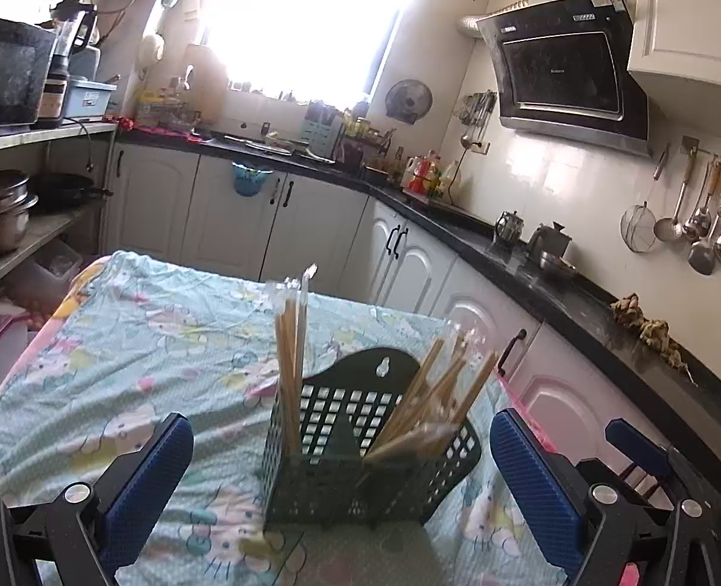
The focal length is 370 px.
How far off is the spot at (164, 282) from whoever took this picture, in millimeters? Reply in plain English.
From the lens, the spot at (164, 282) is about 578 mm away.
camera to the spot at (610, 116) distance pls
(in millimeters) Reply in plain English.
Seen from the camera, the spot at (610, 116) lies at a depth of 976 mm.
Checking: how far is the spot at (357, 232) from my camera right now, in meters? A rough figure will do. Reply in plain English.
Looking through the camera, the spot at (357, 232) is about 1.80 m away.
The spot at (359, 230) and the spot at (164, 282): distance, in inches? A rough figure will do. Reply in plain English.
Going straight from the spot at (359, 230) to the spot at (164, 282) covers 51 in.
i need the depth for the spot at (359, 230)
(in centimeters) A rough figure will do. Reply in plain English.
Along the camera's viewing axis, the spot at (359, 230) is 178 cm out.
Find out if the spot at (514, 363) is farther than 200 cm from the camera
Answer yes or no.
no
